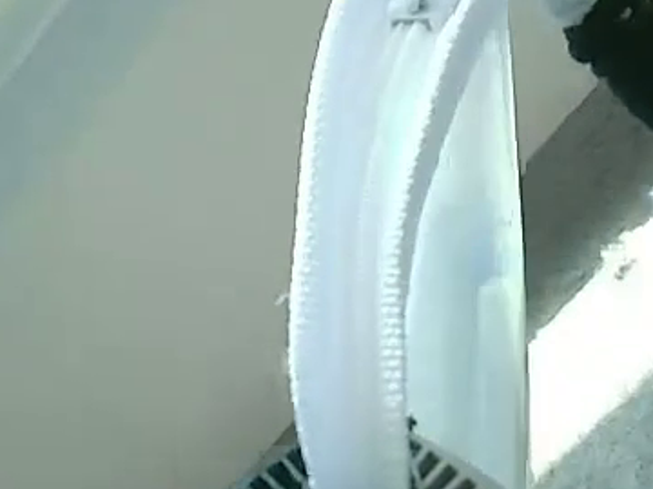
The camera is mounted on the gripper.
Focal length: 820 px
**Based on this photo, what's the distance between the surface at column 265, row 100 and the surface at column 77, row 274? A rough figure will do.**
Approximately 14 centimetres.

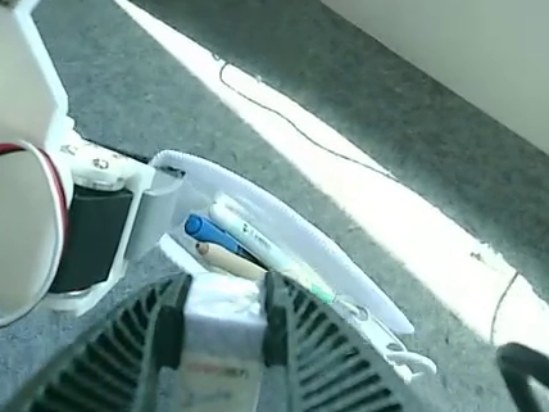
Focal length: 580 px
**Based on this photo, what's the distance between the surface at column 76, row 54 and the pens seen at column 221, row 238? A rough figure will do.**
Approximately 32 centimetres.

